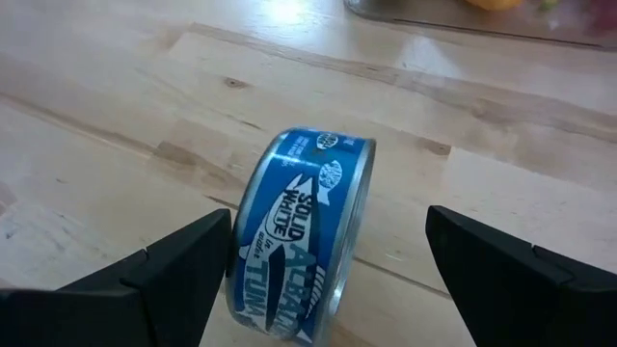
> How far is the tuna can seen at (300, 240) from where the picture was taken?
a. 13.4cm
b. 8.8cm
b. 8.8cm
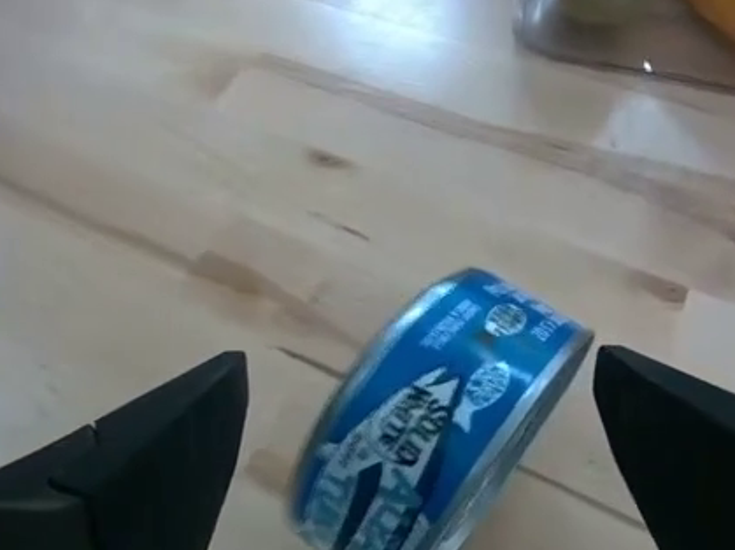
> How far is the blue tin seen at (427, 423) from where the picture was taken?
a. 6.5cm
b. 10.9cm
b. 10.9cm
